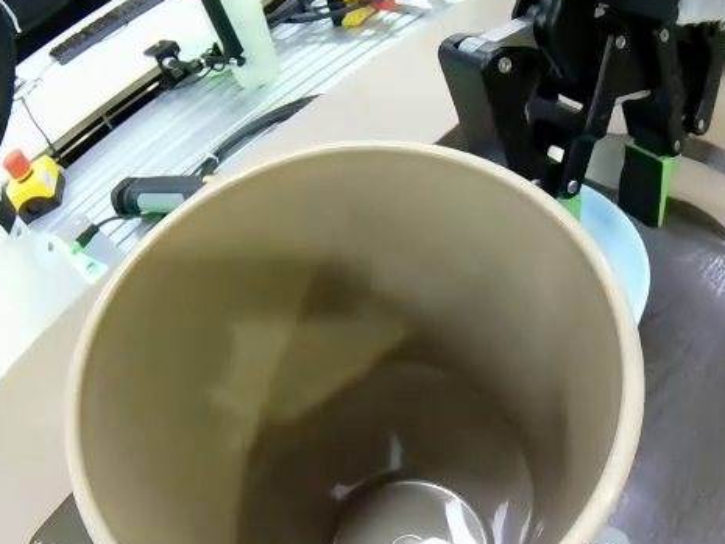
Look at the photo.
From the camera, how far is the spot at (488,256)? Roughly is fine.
12 cm
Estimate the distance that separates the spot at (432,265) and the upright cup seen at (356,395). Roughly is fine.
5 cm
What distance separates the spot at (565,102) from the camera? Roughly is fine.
18 cm
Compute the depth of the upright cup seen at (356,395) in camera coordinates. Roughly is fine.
16 cm
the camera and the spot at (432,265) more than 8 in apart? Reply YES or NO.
NO
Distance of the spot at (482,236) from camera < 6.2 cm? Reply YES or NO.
NO
